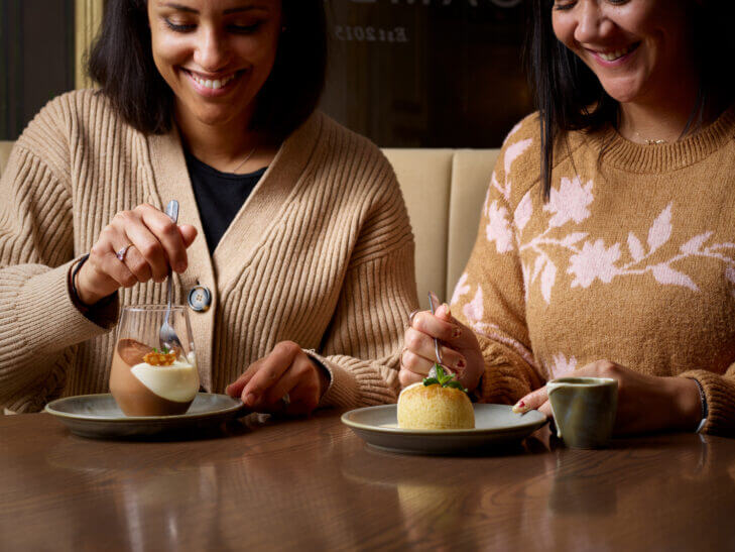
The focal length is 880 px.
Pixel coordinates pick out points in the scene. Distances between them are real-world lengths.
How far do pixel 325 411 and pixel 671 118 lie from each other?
0.78m

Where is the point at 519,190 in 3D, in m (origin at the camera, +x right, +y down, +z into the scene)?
(0.28, -0.16, 1.60)

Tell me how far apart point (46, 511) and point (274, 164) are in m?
0.98

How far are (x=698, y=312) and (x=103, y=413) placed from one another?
909 mm

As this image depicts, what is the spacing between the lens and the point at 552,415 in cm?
108

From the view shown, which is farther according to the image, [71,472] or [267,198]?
[267,198]

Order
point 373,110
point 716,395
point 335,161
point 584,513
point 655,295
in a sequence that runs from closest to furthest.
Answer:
1. point 584,513
2. point 716,395
3. point 655,295
4. point 335,161
5. point 373,110

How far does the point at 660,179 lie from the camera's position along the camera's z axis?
147 cm

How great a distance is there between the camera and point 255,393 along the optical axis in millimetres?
1175

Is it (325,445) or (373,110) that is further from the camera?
(373,110)

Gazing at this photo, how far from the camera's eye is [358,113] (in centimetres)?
298

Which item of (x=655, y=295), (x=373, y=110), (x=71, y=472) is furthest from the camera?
(x=373, y=110)

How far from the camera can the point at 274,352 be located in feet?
4.00

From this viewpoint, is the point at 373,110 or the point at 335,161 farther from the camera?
the point at 373,110

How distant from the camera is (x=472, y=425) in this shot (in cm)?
101

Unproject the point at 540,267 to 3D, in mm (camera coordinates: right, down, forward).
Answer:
(302, -14, 1527)

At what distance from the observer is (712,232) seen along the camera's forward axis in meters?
1.40

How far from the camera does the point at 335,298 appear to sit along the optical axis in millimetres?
1607

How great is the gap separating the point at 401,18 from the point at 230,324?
5.82ft

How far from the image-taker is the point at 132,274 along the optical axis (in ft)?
3.84

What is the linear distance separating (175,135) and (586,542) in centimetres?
118

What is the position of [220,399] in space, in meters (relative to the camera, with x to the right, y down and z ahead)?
(-0.20, 0.17, 1.19)

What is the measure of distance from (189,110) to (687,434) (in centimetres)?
103
